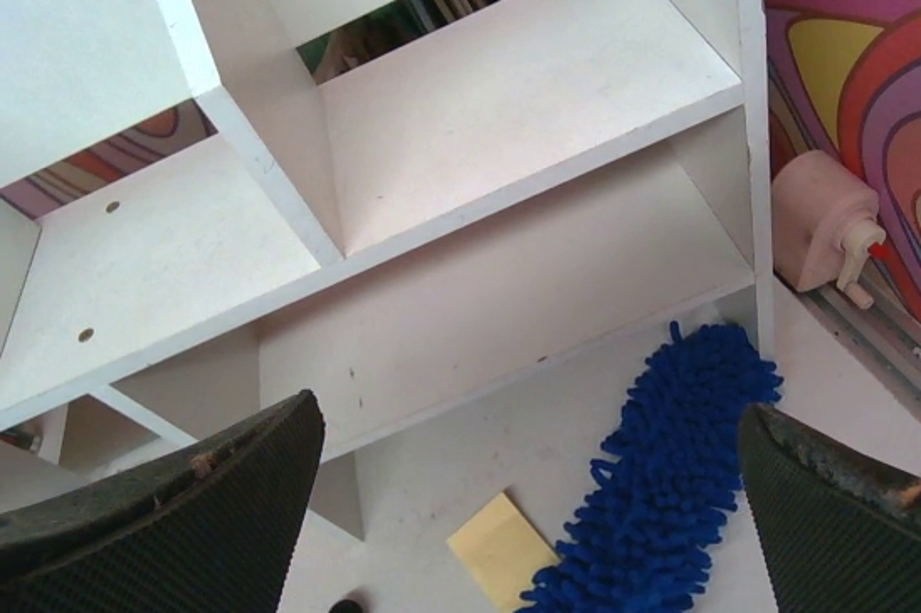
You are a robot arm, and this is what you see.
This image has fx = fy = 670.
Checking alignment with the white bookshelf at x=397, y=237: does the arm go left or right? Left, that's it.
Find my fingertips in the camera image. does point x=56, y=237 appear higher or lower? In the camera image, point x=56, y=237 appears higher than the fingertips.
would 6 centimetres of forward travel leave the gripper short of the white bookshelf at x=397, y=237 Yep
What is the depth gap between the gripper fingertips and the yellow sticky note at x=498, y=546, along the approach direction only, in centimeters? Estimated 9.7 centimetres.
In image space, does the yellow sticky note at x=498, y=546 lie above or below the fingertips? In the photo, the yellow sticky note at x=498, y=546 is below the fingertips.
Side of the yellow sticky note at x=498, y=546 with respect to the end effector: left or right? The yellow sticky note at x=498, y=546? left.
